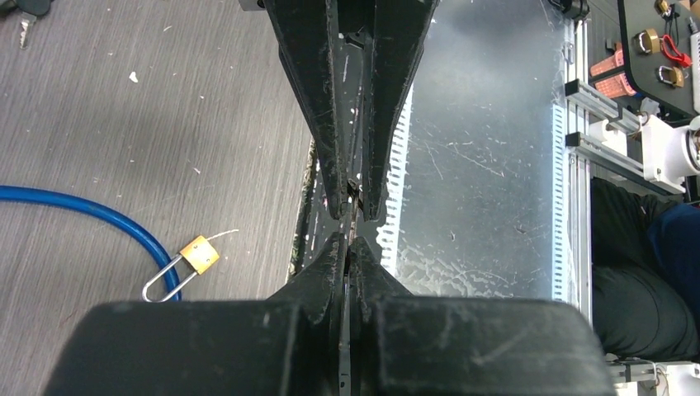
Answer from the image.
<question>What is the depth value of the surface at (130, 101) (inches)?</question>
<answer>The camera is 13.3 in from the surface at (130, 101).</answer>
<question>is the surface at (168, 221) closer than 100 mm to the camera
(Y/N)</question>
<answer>N</answer>
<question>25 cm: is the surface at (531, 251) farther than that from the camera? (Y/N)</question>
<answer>Y</answer>
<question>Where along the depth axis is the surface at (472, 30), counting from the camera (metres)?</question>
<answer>Roughly 0.600 m.</answer>
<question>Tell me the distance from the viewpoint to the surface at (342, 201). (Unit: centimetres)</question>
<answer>Somewhere near 12.7 cm.</answer>
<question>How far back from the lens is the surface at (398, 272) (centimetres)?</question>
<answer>It's roughly 45.9 cm from the lens.</answer>
